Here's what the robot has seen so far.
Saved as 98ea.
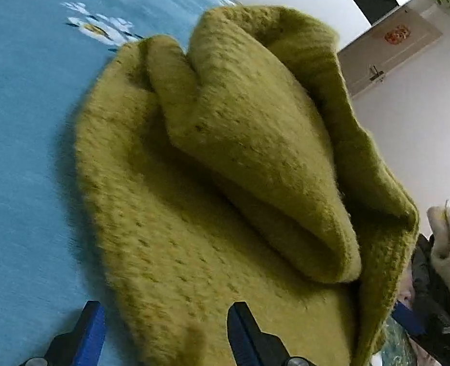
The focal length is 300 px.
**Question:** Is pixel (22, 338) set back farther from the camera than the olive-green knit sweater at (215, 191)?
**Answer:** no

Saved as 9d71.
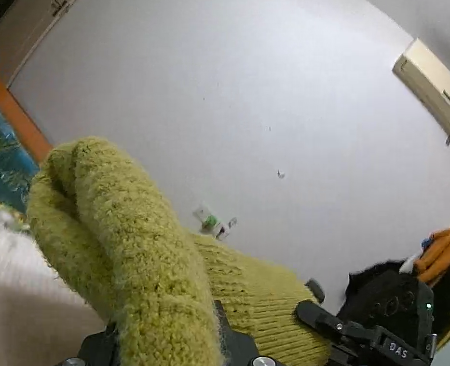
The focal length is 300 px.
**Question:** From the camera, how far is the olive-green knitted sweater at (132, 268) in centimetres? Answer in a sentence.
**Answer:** I'd say 8.4 cm.

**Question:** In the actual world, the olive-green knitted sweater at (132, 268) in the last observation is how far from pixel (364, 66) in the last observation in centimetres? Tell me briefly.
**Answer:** Around 202.1 cm.

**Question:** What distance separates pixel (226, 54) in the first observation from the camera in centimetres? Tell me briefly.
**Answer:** Approximately 18.8 cm.

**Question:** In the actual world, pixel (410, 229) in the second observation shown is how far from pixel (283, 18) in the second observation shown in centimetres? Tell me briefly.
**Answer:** Around 155.7 cm.

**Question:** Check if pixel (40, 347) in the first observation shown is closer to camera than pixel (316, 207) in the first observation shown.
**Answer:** yes

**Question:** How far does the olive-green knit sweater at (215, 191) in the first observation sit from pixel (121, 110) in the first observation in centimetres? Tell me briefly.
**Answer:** About 8.3 cm.

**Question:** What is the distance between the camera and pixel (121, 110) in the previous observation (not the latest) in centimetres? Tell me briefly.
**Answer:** 18.4 cm or so.

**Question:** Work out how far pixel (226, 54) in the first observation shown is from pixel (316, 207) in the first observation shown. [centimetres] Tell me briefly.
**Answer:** Around 11.6 cm, point to point.

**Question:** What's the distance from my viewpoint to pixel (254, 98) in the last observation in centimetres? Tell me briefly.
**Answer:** Approximately 179.8 cm.

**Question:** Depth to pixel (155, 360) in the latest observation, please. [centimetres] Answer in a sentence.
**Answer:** It's 6.2 cm away.

